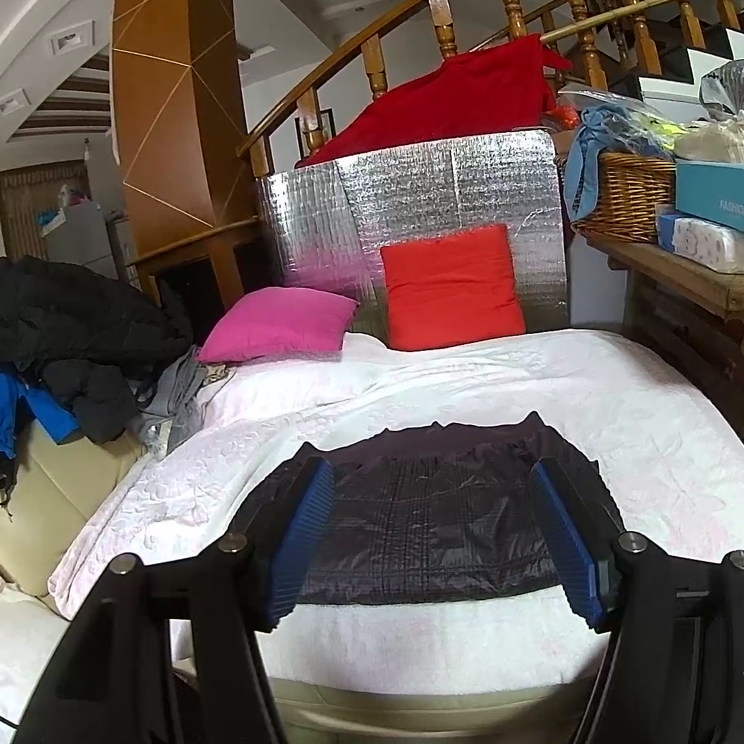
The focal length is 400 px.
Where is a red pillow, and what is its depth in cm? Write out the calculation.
Position in the image: (451, 287)
Edges: (388, 300), (513, 278)
Span in the image = √((513 − 388)² + (300 − 278)²) = 127 px
Real span ≈ 38.9 cm
Depth = focal length × real span ÷ span in the image = 400 × 38.9 ÷ 127 = 122.5 cm
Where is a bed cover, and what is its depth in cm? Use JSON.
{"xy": [682, 478], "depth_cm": 49.0}
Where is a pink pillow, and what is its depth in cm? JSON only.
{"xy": [270, 322], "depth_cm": 95.7}
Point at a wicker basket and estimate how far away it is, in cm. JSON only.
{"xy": [632, 184], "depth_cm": 76.6}
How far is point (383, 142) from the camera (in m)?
1.15
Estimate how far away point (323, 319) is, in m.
1.00
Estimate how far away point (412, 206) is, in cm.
123.6
